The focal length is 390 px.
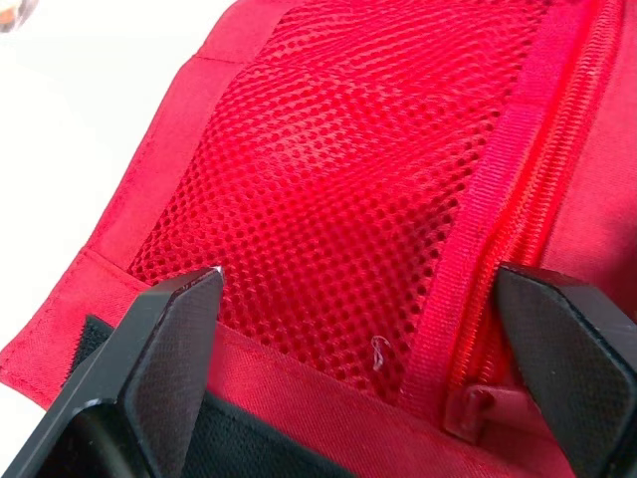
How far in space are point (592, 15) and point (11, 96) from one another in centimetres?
26.2

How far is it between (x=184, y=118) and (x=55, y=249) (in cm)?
6.7

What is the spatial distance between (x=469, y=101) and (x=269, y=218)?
0.07 m

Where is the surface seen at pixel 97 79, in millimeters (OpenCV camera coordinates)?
(-110, -80, 191)

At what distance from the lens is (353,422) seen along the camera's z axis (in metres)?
0.09

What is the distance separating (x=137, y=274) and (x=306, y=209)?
57 millimetres

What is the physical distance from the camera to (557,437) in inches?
2.86

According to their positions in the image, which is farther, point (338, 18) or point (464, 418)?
point (338, 18)

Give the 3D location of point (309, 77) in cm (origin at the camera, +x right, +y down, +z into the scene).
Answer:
(-0.4, -5.5, 13.2)

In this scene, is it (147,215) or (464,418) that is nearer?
(464,418)

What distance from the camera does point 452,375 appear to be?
0.282 ft

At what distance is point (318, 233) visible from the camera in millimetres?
111

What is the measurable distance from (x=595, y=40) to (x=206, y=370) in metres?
0.13

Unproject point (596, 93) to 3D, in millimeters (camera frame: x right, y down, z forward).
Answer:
(73, -39, 103)

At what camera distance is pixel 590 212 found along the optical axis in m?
0.10

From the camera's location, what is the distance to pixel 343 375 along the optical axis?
0.09 m

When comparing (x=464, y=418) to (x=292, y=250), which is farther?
(x=292, y=250)

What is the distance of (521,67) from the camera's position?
10.9 centimetres

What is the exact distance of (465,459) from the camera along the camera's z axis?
80 mm

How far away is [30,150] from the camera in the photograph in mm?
180

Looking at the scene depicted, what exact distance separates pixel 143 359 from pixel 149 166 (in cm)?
10.0
